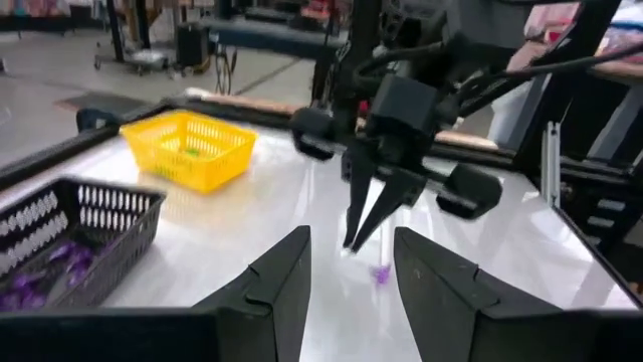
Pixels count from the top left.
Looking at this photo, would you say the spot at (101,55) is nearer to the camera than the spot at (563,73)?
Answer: No.
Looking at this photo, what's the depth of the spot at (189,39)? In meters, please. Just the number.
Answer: 3.928
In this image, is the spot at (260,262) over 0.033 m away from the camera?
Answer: Yes.
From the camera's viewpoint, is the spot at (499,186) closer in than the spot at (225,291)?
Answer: No.
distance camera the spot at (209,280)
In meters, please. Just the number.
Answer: 0.303
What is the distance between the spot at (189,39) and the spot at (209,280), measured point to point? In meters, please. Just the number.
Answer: 4.346
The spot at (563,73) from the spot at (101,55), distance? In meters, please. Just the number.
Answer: 5.094
